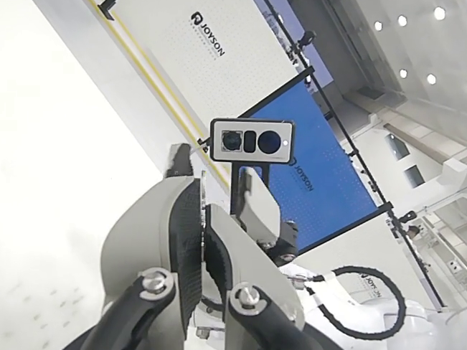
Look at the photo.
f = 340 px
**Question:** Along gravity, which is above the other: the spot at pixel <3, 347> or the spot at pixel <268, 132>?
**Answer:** the spot at pixel <268, 132>

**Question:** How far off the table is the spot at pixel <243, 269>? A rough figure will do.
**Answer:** 0.23 metres

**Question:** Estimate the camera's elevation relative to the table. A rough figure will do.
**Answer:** 0.26 metres

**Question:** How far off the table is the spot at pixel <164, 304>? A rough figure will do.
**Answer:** 0.21 metres

